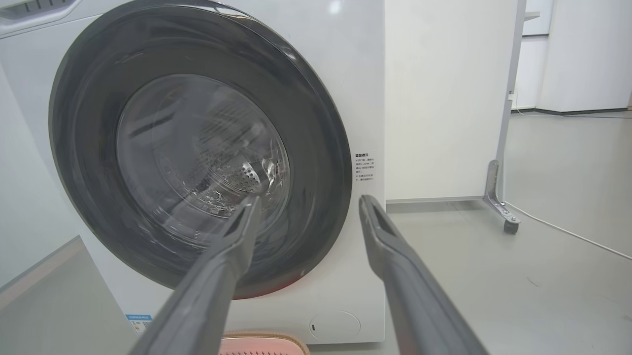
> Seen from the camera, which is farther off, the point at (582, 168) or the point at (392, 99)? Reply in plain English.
I'd go with the point at (582, 168).
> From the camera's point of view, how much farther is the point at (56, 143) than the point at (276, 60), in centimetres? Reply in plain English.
The point at (56, 143) sits 5.2cm further back.
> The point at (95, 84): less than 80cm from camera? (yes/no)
yes
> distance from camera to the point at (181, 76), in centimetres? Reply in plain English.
Close to 38.0cm.
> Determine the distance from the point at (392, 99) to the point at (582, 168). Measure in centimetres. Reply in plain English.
Approximately 137.0cm.
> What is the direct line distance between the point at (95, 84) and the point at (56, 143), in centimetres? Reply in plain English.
roughly 12.6cm
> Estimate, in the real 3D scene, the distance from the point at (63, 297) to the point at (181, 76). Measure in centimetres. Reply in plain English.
~104.1cm
